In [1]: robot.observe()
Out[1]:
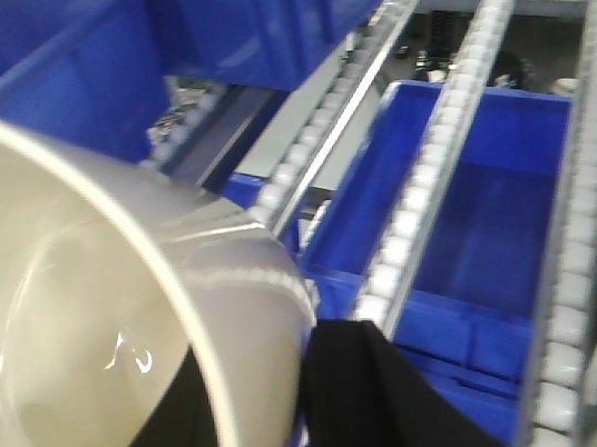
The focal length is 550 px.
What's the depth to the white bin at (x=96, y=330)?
about 6.7 inches
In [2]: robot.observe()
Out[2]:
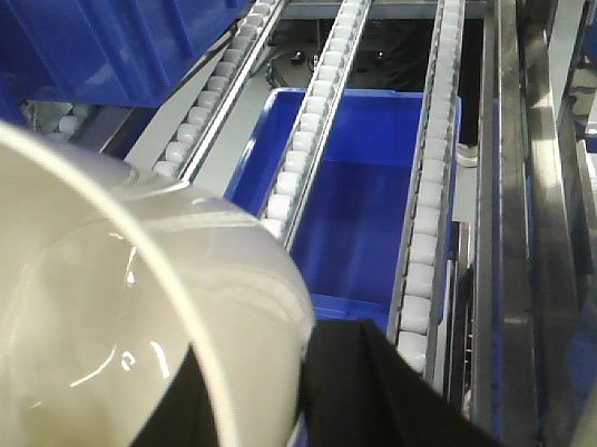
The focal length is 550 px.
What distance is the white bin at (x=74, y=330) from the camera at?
about 6.7 inches
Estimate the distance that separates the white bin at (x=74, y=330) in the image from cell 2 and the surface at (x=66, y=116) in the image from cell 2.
about 24.2 inches
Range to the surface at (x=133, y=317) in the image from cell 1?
about 6.7 inches
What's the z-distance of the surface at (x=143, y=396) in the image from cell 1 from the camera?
about 6.7 inches
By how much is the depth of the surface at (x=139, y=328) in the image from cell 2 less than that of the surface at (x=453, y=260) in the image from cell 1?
31.3 inches
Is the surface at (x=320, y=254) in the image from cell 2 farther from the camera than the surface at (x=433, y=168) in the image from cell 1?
yes
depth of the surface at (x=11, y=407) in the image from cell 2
about 6.3 inches
